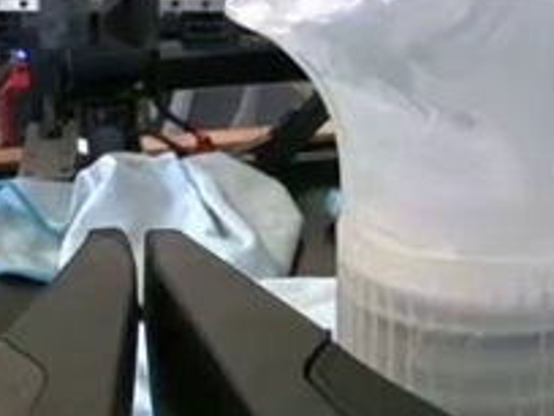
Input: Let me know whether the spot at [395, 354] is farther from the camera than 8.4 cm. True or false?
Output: true
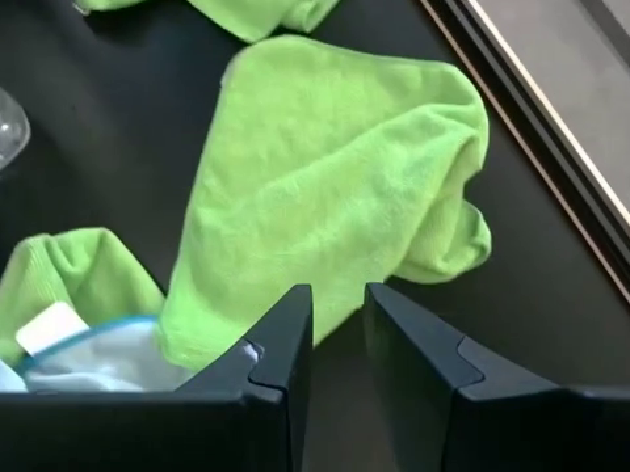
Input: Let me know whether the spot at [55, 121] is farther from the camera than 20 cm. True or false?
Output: true
